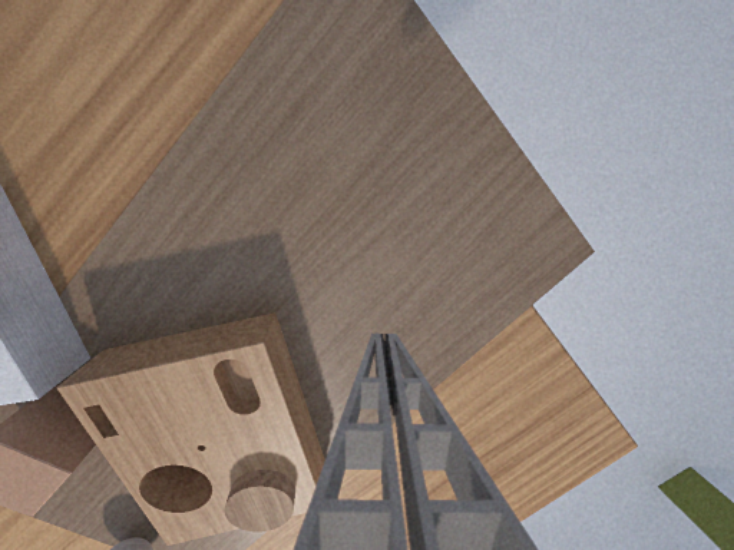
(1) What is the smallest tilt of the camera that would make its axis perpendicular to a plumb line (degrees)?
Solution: about 69 deg
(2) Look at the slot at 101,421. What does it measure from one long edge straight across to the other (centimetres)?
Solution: about 0.9 cm
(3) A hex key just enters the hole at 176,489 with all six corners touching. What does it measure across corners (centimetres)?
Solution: about 4.3 cm
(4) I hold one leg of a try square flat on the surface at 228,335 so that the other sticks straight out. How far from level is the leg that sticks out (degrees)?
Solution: about 0 deg
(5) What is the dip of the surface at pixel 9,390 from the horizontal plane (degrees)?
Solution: about 0 deg
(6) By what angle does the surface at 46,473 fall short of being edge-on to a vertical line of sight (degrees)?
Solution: about 89 deg
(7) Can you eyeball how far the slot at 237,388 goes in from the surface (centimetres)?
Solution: about 1.1 cm
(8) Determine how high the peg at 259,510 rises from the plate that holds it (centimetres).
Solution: about 1.1 cm
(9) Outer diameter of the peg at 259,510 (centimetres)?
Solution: about 4.2 cm
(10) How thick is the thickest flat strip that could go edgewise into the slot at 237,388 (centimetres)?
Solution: about 1.9 cm
